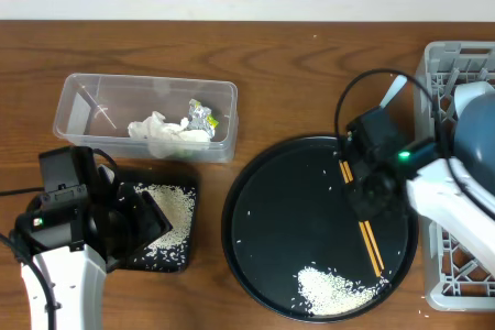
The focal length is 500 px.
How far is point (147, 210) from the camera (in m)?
0.67
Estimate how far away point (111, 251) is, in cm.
62.4
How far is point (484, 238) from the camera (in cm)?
49.8
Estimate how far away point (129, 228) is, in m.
0.64
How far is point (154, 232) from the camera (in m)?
0.67
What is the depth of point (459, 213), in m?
0.53
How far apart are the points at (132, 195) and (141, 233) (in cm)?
5.3
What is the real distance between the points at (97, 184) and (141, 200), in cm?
8.8
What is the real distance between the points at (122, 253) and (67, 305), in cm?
22.5
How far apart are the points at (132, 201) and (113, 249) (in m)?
0.08
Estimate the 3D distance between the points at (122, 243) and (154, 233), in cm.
4.9
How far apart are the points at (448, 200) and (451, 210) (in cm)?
1.2
